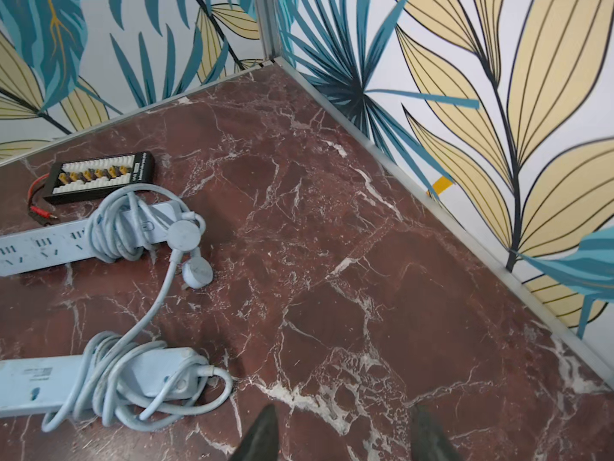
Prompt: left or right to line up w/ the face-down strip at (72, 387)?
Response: Left, I think.

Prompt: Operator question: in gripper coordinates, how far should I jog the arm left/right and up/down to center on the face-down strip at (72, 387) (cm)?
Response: It's 25.0 centimeters left and 13.4 centimeters down in the gripper's frame.

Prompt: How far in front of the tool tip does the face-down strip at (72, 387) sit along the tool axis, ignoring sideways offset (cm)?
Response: It's 12.0 centimeters.

